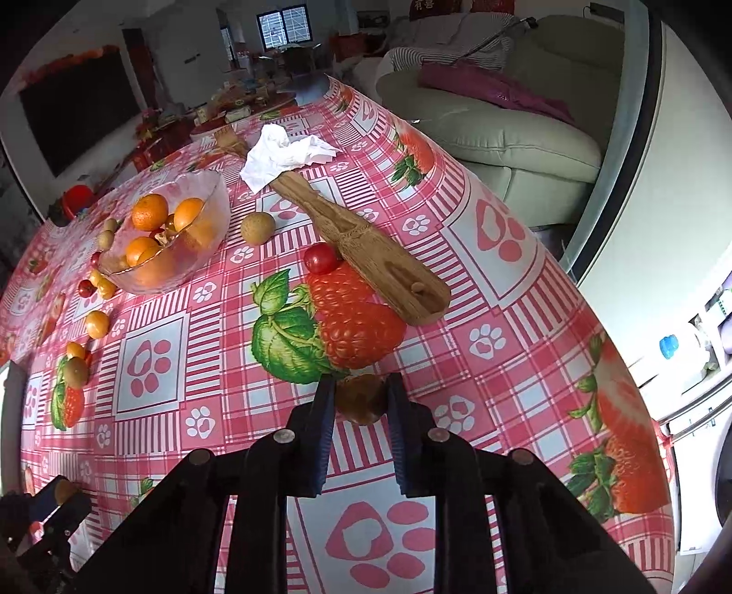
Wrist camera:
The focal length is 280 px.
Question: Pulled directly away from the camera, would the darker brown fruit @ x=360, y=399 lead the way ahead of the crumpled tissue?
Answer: No.

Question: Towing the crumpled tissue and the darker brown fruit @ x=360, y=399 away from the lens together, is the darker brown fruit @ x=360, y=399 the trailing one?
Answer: Yes.

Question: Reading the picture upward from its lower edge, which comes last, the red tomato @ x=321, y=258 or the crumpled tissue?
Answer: The crumpled tissue.

